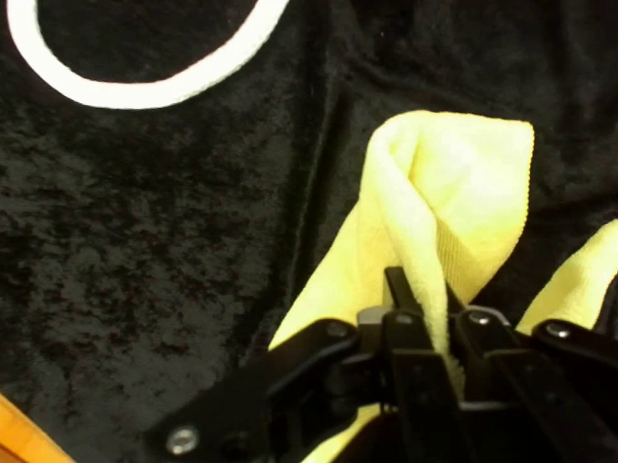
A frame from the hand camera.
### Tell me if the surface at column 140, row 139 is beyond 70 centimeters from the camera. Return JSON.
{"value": false}

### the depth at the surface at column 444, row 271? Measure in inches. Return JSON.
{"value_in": 7.2}

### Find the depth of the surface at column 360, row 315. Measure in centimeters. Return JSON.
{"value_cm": 13.0}

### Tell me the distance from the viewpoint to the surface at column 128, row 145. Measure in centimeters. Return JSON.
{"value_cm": 28.3}

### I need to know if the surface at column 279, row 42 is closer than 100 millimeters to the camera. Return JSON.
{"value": false}

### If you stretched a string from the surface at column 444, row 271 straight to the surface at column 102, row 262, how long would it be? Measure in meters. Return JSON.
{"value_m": 0.216}

